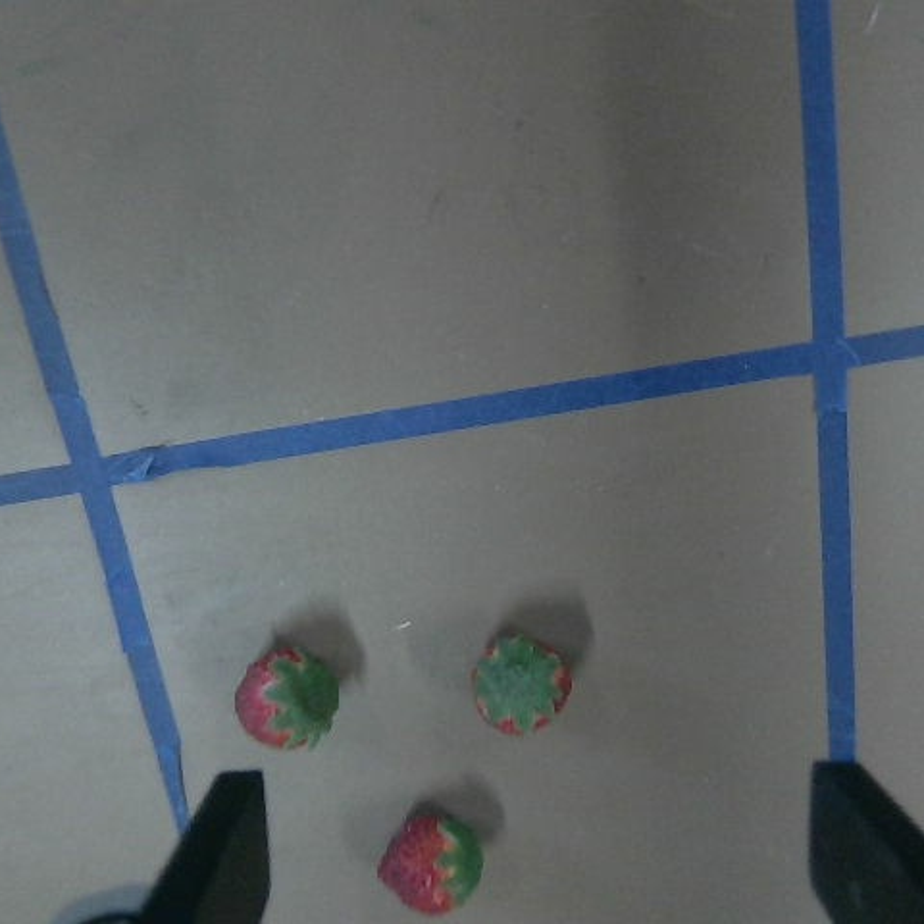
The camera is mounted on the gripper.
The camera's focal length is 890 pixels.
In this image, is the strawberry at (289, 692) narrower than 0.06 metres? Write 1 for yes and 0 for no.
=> 1
